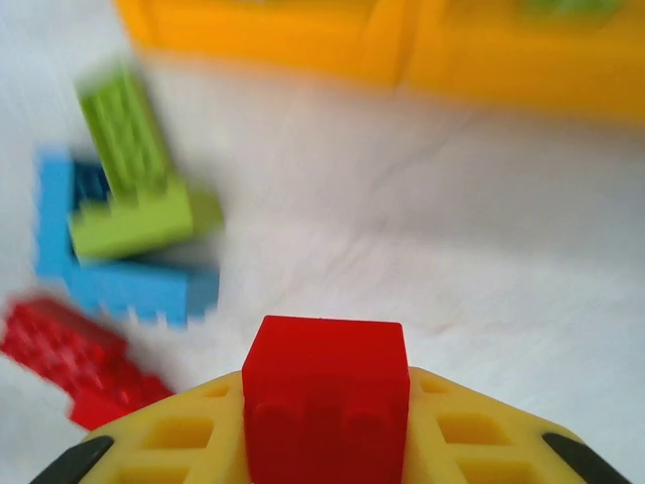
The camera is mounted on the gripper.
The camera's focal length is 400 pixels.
depth diff point <261, 310> - the red lego at pixel <325, 358> (cm): 13
d(point <326, 166>, point <135, 367>) (cm): 14
point <419, 30> distance to camera (cm): 13
